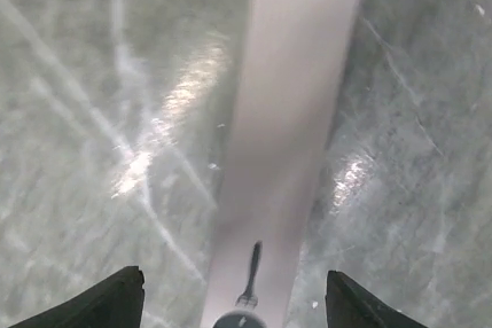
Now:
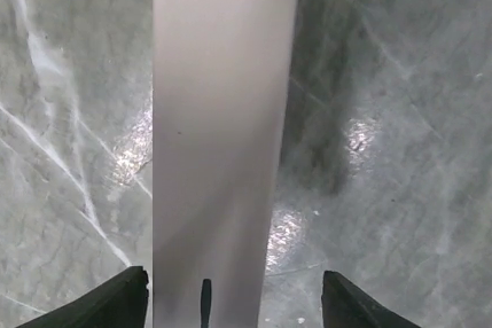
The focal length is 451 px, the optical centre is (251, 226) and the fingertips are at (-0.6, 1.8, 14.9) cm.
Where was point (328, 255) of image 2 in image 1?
[343, 246]
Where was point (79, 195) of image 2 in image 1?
[138, 180]
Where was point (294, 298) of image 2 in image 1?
[310, 284]
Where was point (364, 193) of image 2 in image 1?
[377, 195]
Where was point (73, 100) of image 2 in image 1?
[146, 99]
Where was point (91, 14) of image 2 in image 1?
[172, 33]
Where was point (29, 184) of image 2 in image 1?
[97, 166]
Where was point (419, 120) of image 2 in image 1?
[425, 138]
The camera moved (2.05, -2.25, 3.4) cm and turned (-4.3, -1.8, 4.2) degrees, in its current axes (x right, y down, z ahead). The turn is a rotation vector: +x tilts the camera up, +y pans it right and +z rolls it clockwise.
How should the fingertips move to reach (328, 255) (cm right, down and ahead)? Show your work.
In image 1: (343, 246)
Lens distortion: small
Corrected for the turn = (343, 246) rotated by (4.3, 1.8, -4.2) degrees = (358, 205)
Parallax in y = 205 - 255 = -50 px
Pixels from centre = 205 - 226 = -21 px
Depth = (focal length * move down - pixels from centre * move ahead) / parallax = (451 * (-2.25) - (-21) * 3.4) / (-50) = (-1014.75 - (-71.4)) / (-50) = -943.35 / (-50) = 18.9 cm
Right of the camera = (x - centre x) * depth / focal length = (328 - 251) * 18.9 / 451 = 3.2 cm
Down from the camera = (y - centre y) * depth / focal length = (255 - 226) * 18.9 / 451 = 1.2 cm
From the fingertips = (right, down, depth) - fingertips = (3.2, 1.2, 18.9) - (-0.6, 1.8, 14.9) = (3.8, -0.6, 4.0) cm
Between the fingers? no
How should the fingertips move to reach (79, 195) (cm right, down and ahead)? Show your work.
In image 1: (138, 180)
Lens distortion: small
Corrected for the turn = (138, 180) rotated by (4.3, 1.8, -4.2) degrees = (148, 154)
Parallax in x = 148 - 79 = 69 px
Pixels from centre = 148 - 251 = -103 px
Depth = (focal length * move right - pixels from centre * move ahead) / parallax = (451 * 2.05 - (-103) * 3.4) / 69 = (924.55 - (-350.2)) / 69 = 1274.75 / 69 = 18.5 cm
Right of the camera = (x - centre x) * depth / focal length = (79 - 251) * 18.5 / 451 = -7.1 cm
Down from the camera = (y - centre y) * depth / focal length = (195 - 226) * 18.5 / 451 = -1.3 cm
From the fingertips = (right, down, depth) - fingertips = (-7.1, -1.3, 18.5) - (-0.6, 1.8, 14.9) = (-6.5, -3.1, 3.6) cm
Between the fingers? no
